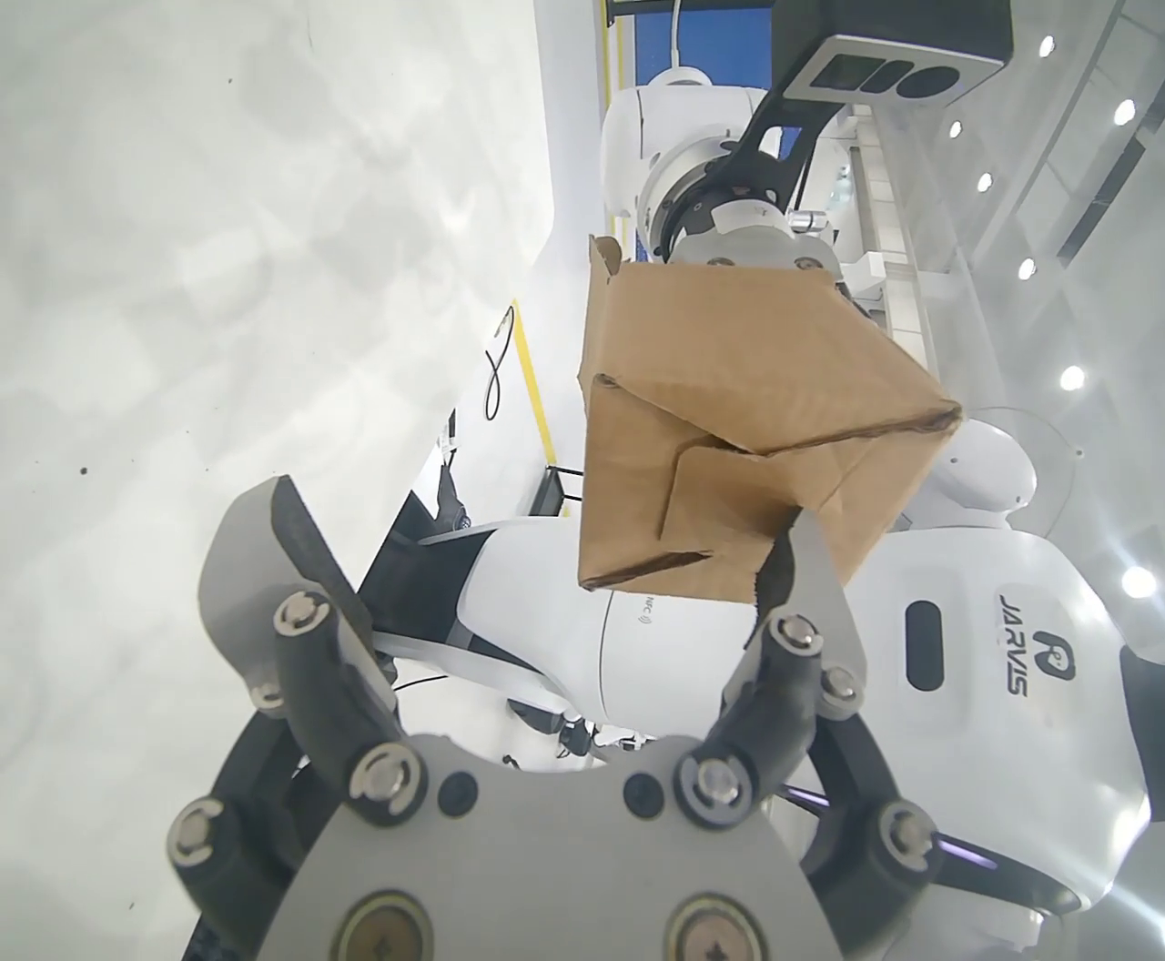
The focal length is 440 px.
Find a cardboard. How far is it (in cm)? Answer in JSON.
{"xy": [742, 395], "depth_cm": 9.6}
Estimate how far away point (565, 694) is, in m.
0.48
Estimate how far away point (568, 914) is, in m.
0.05
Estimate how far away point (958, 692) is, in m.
0.28
